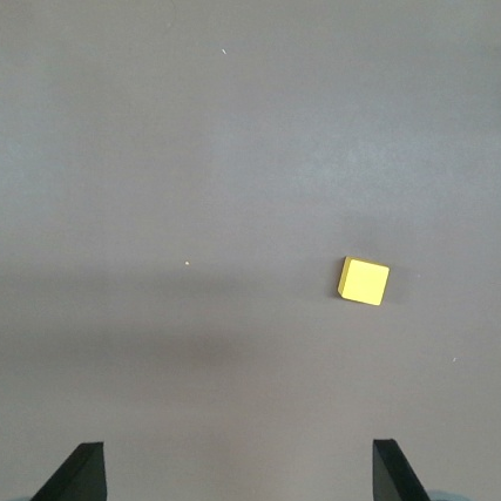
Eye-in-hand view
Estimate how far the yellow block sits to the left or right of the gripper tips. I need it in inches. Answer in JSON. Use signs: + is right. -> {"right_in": 5.2}
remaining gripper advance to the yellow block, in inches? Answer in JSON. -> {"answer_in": 15.8}
